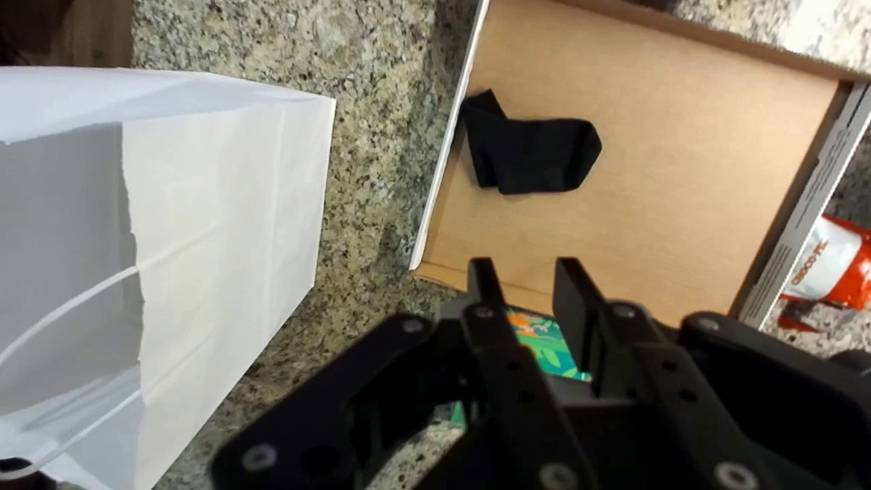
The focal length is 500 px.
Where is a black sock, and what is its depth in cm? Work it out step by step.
Location: (537, 156)
Endpoints: (509, 195), (533, 120)
Apparent span = √((533 - 509)² + (195 - 120)²) = 79 px
Real span ≈ 8.5 cm
Distance = focal length × real span / apparent span = 500 × 8.5 / 79 = 53.8 cm
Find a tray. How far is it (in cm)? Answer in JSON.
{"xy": [659, 204], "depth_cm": 56.5}
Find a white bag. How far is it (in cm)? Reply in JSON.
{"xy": [224, 224], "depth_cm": 33.9}
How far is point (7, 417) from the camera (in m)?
0.334
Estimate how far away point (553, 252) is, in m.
0.589
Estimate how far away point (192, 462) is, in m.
0.557
